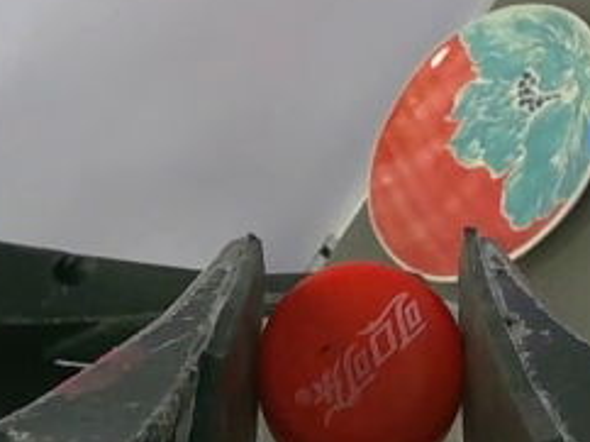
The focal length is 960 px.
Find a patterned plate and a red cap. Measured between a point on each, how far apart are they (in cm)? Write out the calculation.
Patterned plate: at (481, 145), depth ≈ 70.8 cm
Red cap: at (362, 345), depth ≈ 10.0 cm
Gap across the image ≈ 7.0 cm
Depth gap = 70.8 − 10.0 = 60.8 cm
Straight-line distance = √(gap across the image² + depth gap²) = √(7.0² + 60.8²) = 61.2 cm
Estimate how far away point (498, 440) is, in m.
0.076
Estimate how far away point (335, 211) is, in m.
0.865
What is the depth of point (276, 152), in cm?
81.8
